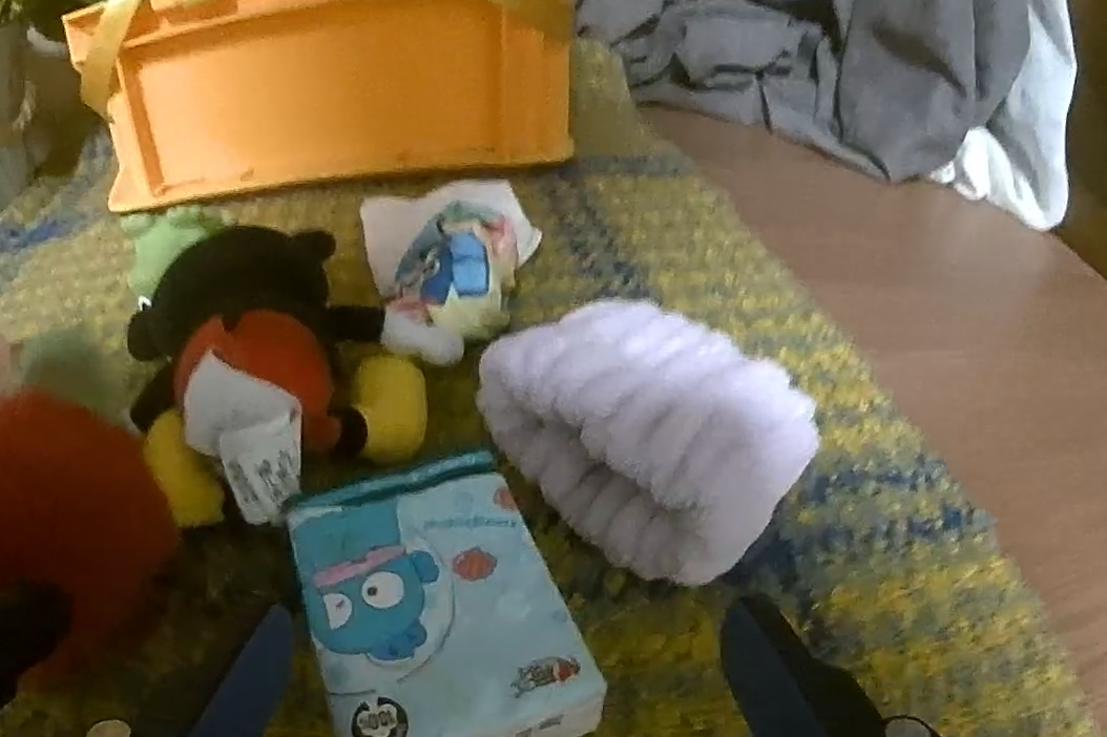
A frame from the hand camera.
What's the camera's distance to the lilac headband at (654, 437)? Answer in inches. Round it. Close to 5 in.
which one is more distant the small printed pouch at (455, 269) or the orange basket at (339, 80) Farther: the orange basket
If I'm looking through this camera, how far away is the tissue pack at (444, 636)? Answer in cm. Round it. Its depth is about 12 cm.
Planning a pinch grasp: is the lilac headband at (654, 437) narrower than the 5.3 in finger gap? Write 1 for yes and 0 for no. 1
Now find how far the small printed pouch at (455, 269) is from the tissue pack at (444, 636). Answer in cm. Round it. About 13 cm.
